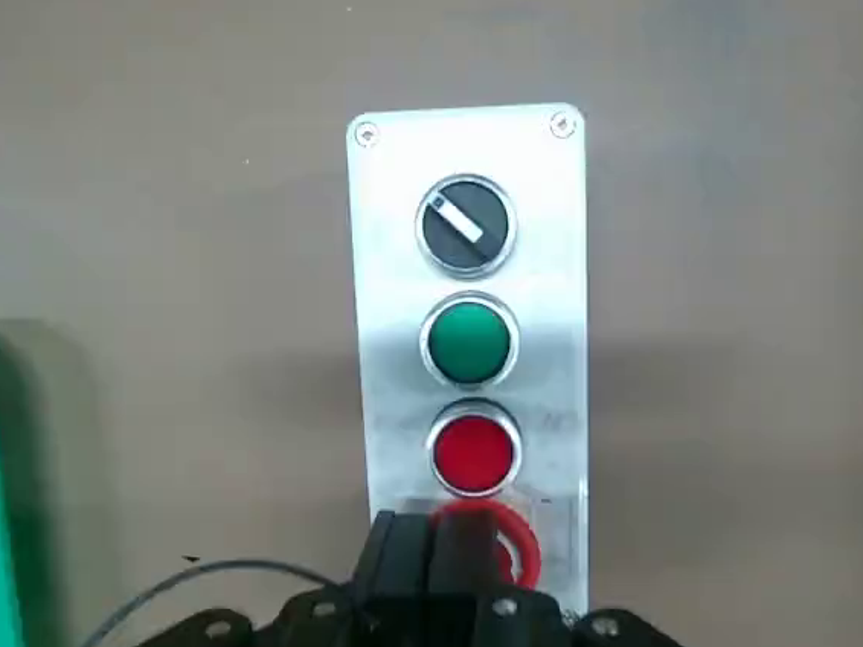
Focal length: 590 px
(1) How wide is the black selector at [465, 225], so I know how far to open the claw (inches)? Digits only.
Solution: 1.0
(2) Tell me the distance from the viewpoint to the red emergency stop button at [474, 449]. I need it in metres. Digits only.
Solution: 0.175
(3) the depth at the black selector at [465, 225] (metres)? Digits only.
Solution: 0.163
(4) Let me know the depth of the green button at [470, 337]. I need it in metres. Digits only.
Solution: 0.173
